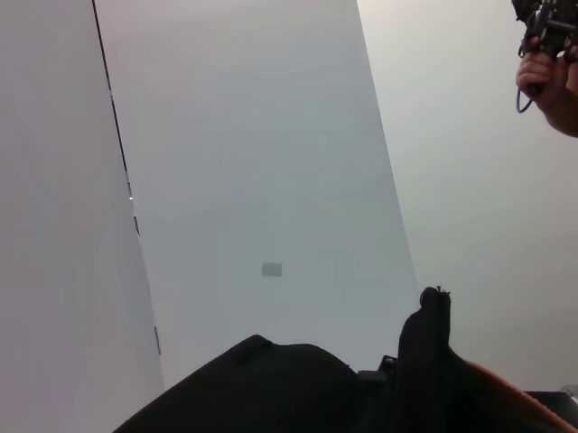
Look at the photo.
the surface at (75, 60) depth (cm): 77.3
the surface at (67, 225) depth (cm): 68.8
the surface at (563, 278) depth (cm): 135.8
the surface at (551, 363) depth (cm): 136.0
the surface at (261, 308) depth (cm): 82.4
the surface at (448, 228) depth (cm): 136.0
